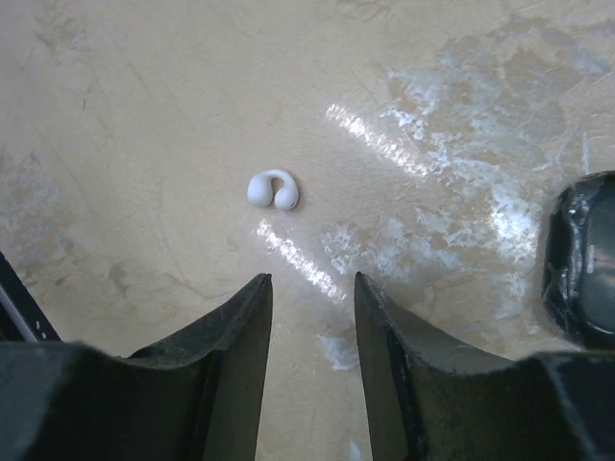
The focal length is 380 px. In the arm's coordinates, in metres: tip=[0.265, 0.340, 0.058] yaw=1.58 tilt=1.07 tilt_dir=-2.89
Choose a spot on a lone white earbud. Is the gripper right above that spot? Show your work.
Lone white earbud: pixel (273, 190)
Where the gripper would land: (348, 283)
Offset right in the image ≈ -0.043 m
Offset up in the image ≈ 0.051 m
Image right, in the arm's axes = (cos(yaw), sin(yaw)) = (cos(1.58), sin(1.58)) = (-0.009, 1.000)
Image up, in the arm's axes = (-sin(yaw), cos(yaw)) = (-1.000, -0.009)
Move = offset right × image right + offset up × image up = -0.043 × (-0.009, 1.000) + 0.051 × (-1.000, -0.009) = (-0.051, -0.043) m
Goal = tip + move = (0.265, 0.340) + (-0.051, -0.043) = (0.214, 0.297) m
Length of the move = √((-0.051)² + (-0.043)²) = 0.067 m
Lined up (within 0.02 m)? 0.067 ≥ 0.02, so no
